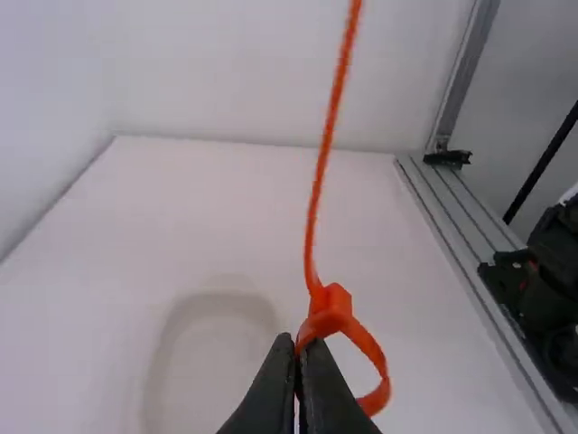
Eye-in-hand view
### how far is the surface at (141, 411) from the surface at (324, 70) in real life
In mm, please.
710 mm

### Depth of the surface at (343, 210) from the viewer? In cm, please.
67.1 cm

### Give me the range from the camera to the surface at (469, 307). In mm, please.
498 mm

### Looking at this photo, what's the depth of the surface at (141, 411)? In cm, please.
33.8 cm

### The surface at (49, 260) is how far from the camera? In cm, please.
49.6 cm

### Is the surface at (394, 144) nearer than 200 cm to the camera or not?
yes

